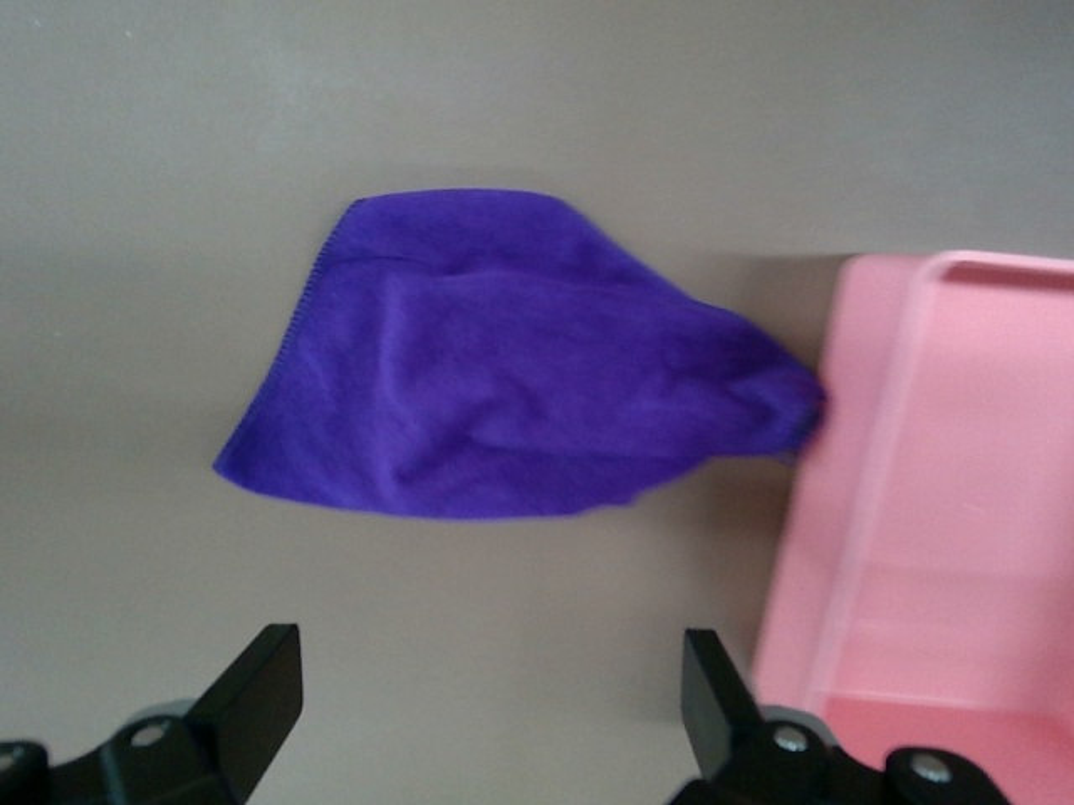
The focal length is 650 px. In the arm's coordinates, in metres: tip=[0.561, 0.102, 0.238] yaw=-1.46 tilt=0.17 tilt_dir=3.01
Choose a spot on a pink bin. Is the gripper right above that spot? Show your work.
Pink bin: pixel (940, 503)
Going straight down, the gripper lands at: (535, 393)
Error right in the image ~ 0.254 m
Error up in the image ~ -0.074 m
Image right, in the arm's axes = (cos(yaw), sin(yaw)) = (cos(-1.46), sin(-1.46)) = (0.111, -0.994)
Image up, in the arm's axes = (-sin(yaw), cos(yaw)) = (0.994, 0.111)
Move = error right * image right + error up * image up = 0.254 * (0.111, -0.994) + (-0.074) * (0.994, 0.111) = (-0.045, -0.261) m
New position = tip + move = (0.561, 0.102) + (-0.045, -0.261) = (0.516, -0.159) m
Distance to move = sqrt((-0.045)**2 + (-0.261)**2) = 0.265 m
Lined up (within 0.02 m)? 0.265 >= 0.02, so no
